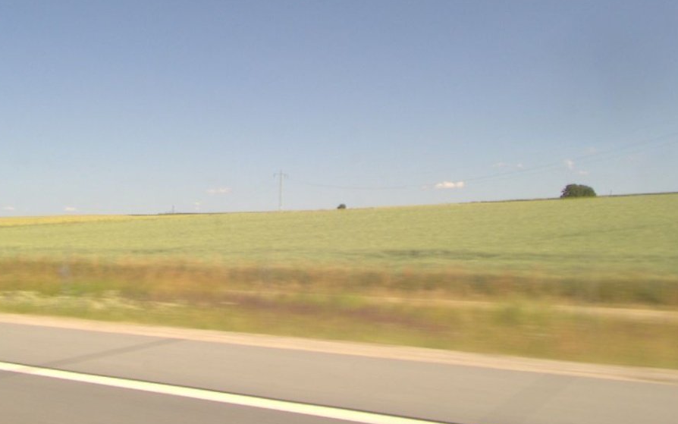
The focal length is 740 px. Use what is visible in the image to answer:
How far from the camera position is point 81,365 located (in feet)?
26.7

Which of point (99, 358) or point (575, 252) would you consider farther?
point (575, 252)

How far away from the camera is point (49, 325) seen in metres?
11.5

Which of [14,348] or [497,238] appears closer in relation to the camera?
[14,348]

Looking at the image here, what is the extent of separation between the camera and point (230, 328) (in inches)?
467

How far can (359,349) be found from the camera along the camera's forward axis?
932 cm

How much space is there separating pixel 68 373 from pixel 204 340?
2.60 meters

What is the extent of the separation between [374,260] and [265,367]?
22.8m

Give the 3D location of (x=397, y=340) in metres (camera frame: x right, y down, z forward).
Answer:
(0.84, 1.81, 10.93)

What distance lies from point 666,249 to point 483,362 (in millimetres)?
29743

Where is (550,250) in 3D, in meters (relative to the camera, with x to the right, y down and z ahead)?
(9.47, 1.68, 34.35)

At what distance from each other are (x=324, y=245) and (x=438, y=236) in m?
9.19

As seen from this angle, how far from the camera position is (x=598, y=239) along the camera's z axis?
137 ft

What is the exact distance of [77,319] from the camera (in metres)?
12.4

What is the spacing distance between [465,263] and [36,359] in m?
22.1

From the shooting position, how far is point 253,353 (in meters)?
8.95

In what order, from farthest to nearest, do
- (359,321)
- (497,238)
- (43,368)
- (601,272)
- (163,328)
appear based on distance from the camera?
(497,238) > (601,272) > (359,321) > (163,328) > (43,368)

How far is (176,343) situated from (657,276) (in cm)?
1909

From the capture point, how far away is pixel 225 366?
8.14m

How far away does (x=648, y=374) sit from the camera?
25.9ft

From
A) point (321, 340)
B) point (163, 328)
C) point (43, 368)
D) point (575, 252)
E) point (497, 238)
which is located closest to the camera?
point (43, 368)

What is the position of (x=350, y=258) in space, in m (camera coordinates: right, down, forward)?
(0.45, 1.96, 32.75)

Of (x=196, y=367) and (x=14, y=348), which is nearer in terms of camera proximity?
(x=196, y=367)
